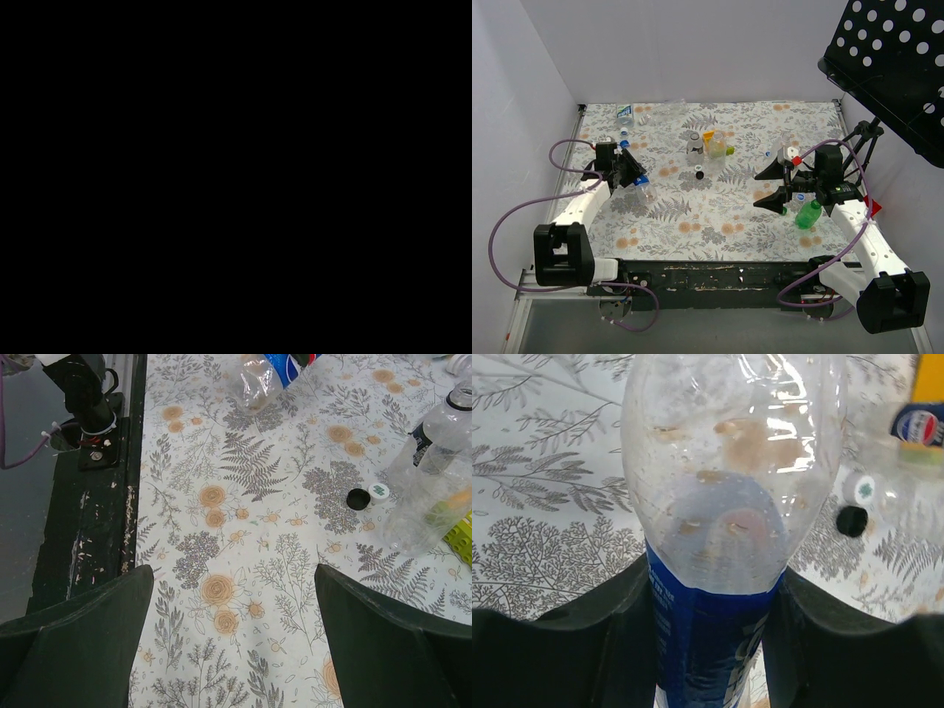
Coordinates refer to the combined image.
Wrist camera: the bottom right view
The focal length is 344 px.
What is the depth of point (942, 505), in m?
0.41
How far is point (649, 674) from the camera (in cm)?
8.5
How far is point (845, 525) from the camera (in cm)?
32.0
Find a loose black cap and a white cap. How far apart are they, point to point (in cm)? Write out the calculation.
Loose black cap: pixel (851, 521), depth ≈ 32.0 cm
White cap: pixel (860, 486), depth ≈ 31.1 cm
Difference in the image plane ≈ 3.3 cm
Depth difference = 32.0 - 31.1 = 0.9 cm
Straight-line distance = √(difference in the image plane² + depth difference²) = √(3.3² + 0.9²) = 3.4 cm
